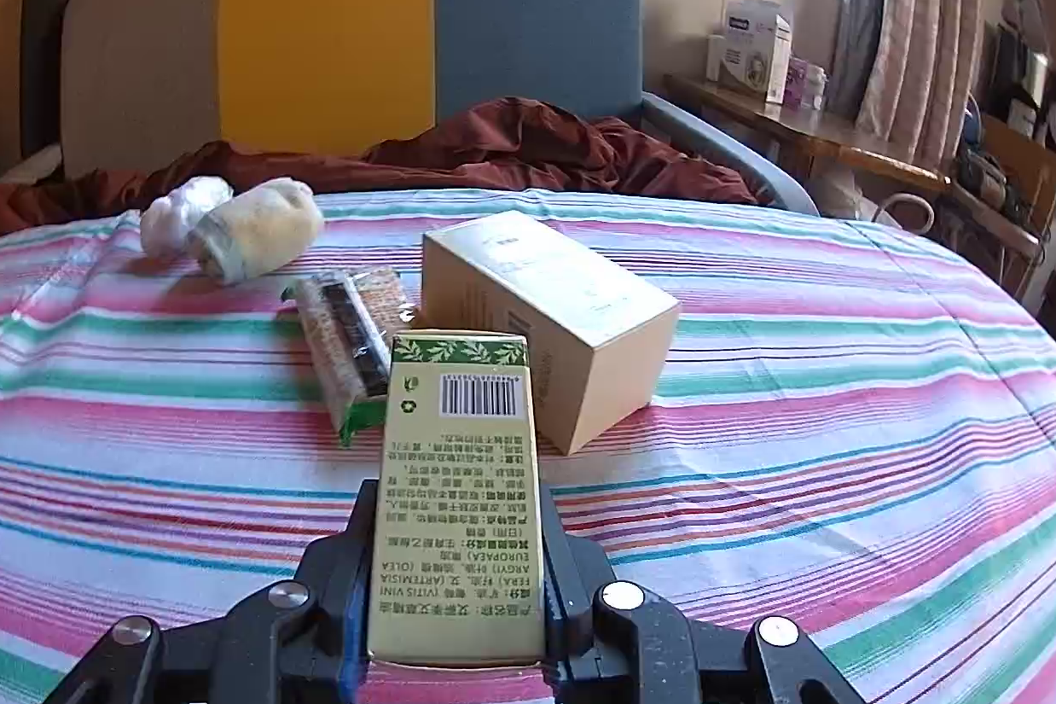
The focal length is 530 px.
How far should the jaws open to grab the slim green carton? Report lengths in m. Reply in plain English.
I'd put it at 0.029m.

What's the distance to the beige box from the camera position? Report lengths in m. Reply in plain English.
Maybe 0.168m.

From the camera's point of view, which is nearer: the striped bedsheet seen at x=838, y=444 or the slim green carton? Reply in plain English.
The closer one is the slim green carton.

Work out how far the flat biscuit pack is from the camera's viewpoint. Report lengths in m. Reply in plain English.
The depth is 0.199m.

